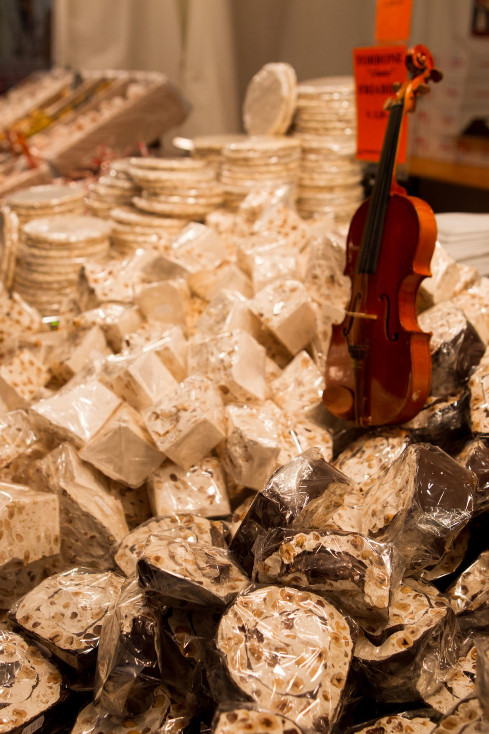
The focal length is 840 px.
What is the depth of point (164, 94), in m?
1.01
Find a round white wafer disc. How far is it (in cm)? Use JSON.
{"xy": [271, 101], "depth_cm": 81.4}
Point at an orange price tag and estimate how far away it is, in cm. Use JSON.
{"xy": [375, 95], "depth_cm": 63.6}
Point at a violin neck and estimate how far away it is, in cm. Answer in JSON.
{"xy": [380, 192], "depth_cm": 53.6}
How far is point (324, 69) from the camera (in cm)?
109.5
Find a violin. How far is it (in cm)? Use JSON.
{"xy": [387, 285], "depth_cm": 53.0}
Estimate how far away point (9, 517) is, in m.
0.49
